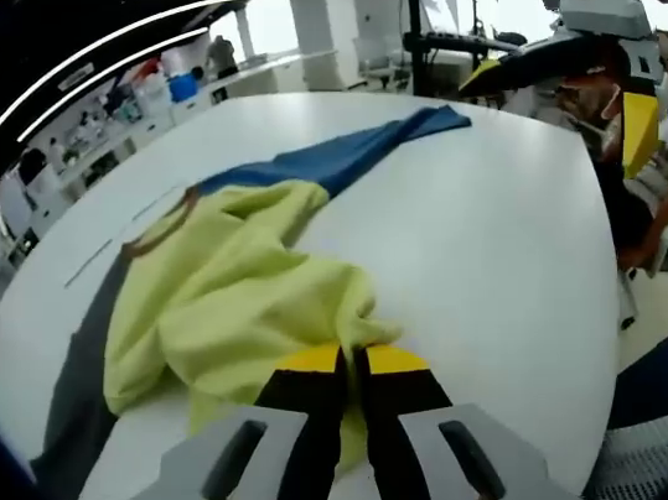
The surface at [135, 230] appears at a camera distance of 12.0 inches.
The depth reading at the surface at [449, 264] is 7.1 inches.
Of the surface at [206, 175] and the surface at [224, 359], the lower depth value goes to the surface at [224, 359].
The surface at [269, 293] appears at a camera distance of 5.7 inches.
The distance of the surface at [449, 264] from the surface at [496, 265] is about 1.5 inches.
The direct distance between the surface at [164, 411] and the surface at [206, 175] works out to 13.5 inches.
